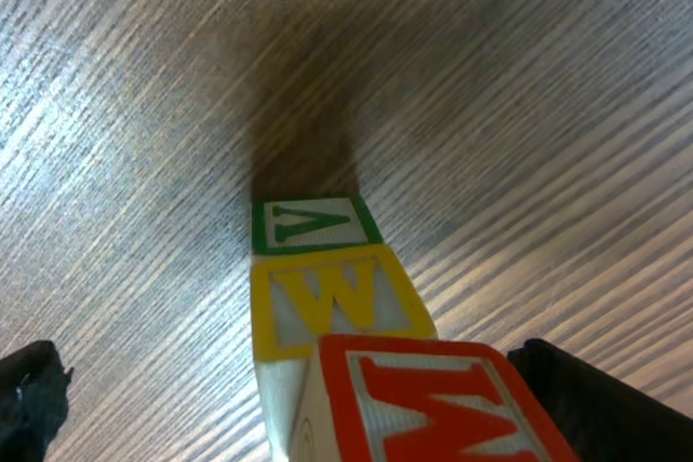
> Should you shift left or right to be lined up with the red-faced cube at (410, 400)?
right
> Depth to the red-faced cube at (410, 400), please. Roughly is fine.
6cm
